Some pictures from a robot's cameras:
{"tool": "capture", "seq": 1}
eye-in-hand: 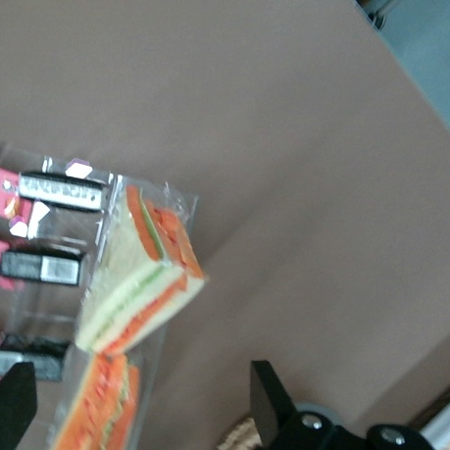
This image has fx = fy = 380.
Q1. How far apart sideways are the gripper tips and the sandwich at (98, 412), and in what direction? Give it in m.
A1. Left 0.046 metres.

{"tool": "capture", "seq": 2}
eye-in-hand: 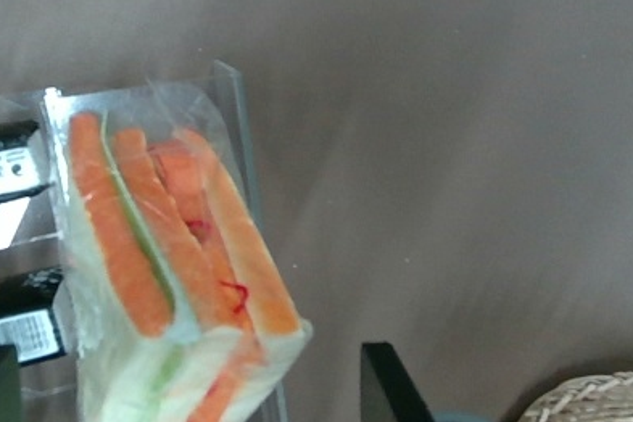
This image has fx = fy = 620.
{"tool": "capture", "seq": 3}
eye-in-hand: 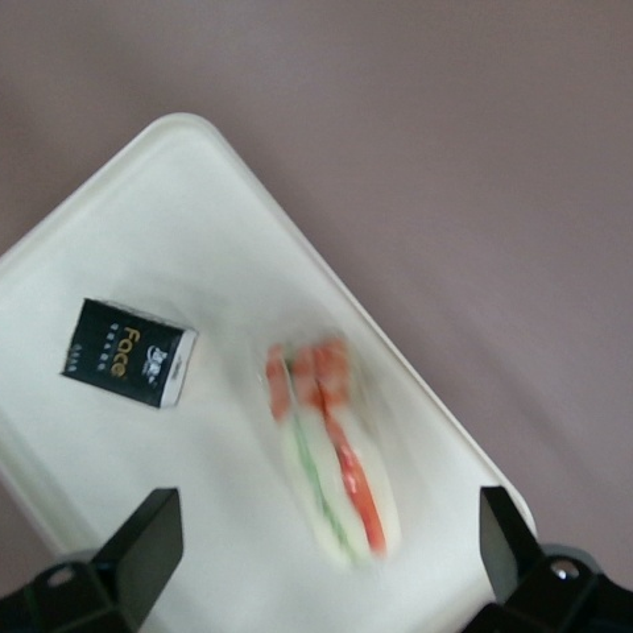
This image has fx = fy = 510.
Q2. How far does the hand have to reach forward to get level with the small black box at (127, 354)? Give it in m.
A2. 0.174 metres.

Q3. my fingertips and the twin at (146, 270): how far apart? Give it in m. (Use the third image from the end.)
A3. 0.090 metres.

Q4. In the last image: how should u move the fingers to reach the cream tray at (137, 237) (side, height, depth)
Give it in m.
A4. Left 0.154 metres, up 0.083 metres and forward 0.216 metres.

